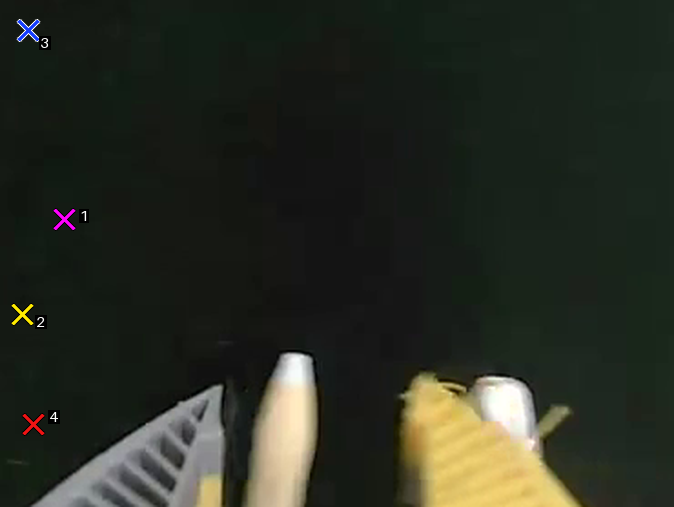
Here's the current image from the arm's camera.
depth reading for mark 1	0.156 m
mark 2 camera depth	0.154 m
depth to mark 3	0.148 m
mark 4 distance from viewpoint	0.157 m
